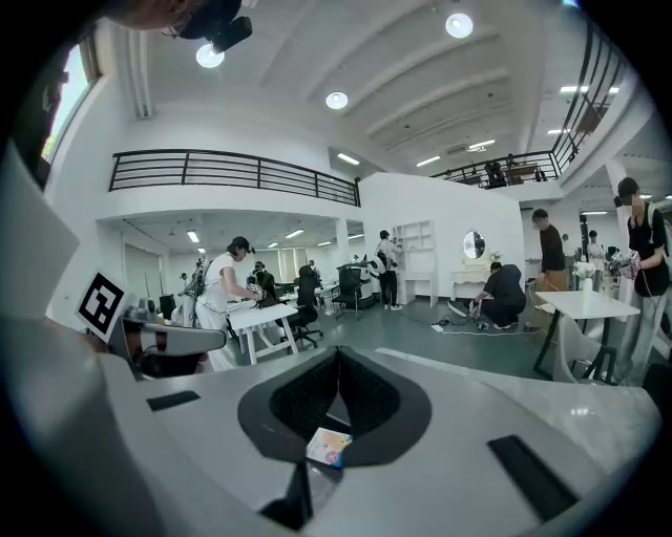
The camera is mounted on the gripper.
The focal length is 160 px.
depth of point column 478, row 319
[feet] Reply in plain English.
6.7 feet.
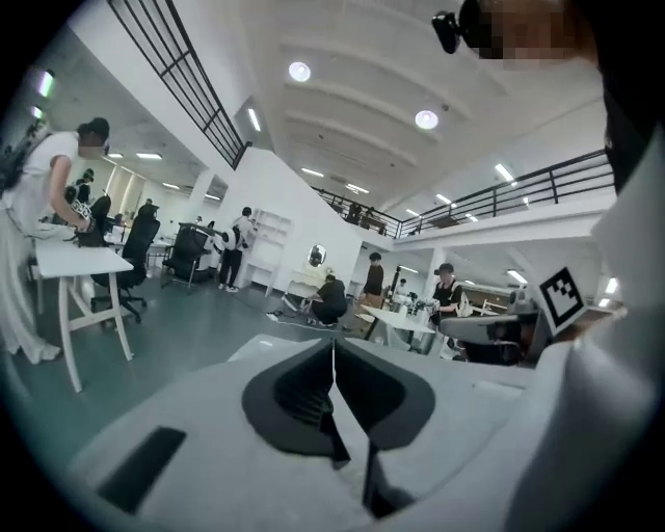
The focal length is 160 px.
depth of point column 341, row 309
[feet] Reply in plain English.
9.6 feet.
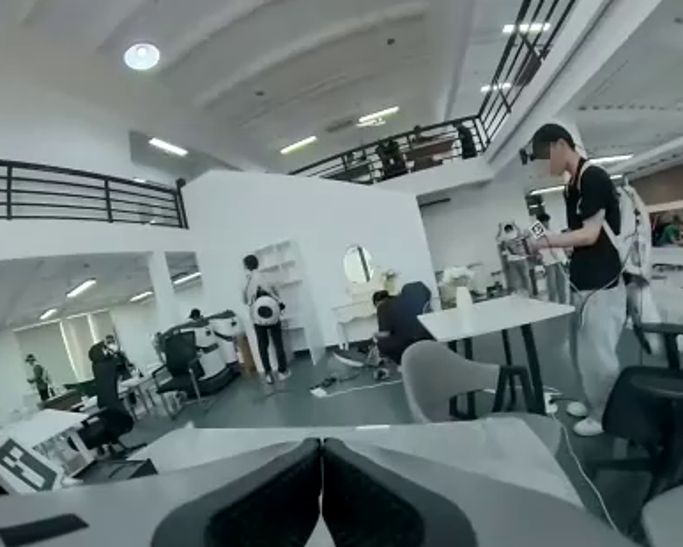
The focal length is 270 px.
depth of point column 476, row 450
[feet] Reply in plain English.
1.5 feet.
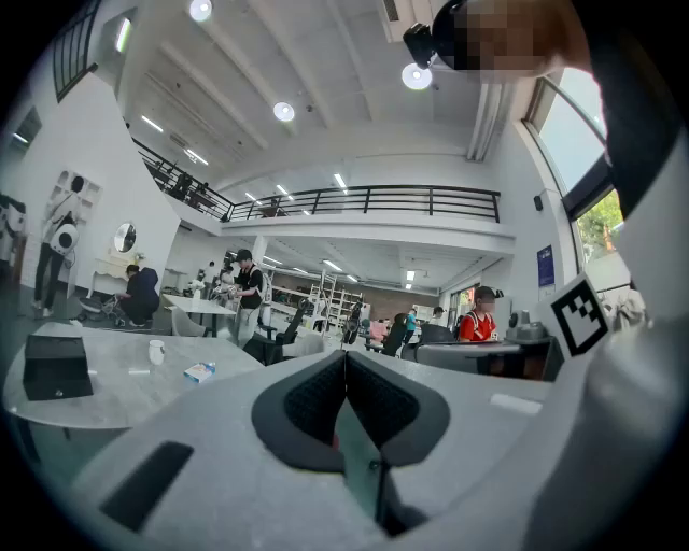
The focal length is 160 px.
depth of point column 406, row 163
[feet] Reply in plain English.
11.5 feet.
